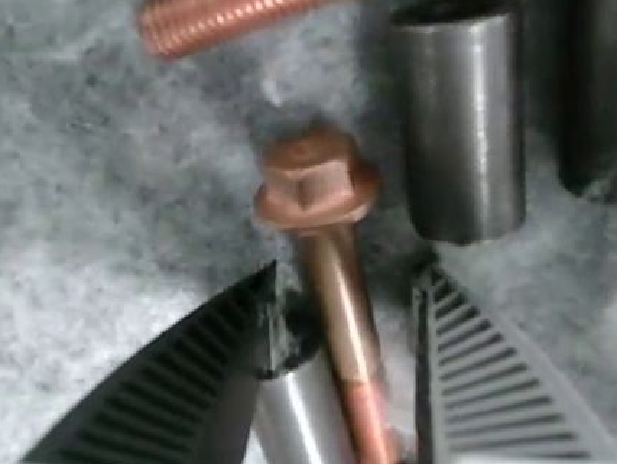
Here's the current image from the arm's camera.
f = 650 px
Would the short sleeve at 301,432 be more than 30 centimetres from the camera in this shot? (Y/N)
N.

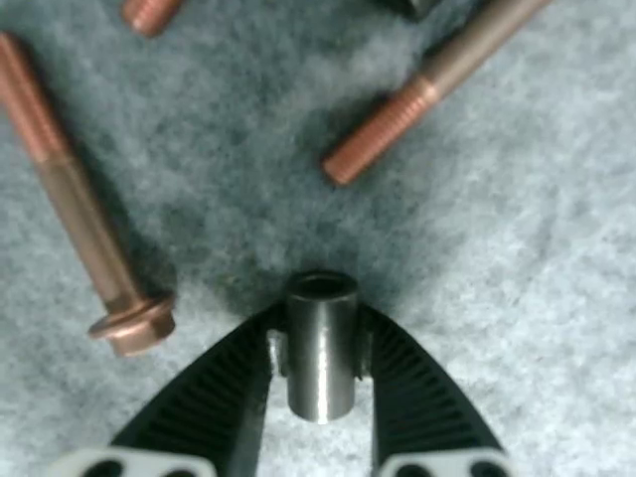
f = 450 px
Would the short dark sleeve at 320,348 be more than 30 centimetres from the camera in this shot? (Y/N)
N.

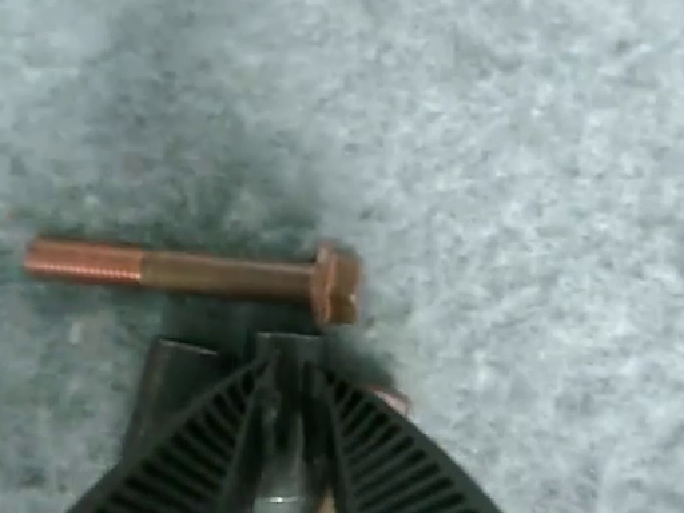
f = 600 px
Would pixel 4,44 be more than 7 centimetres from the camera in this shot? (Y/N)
Y.

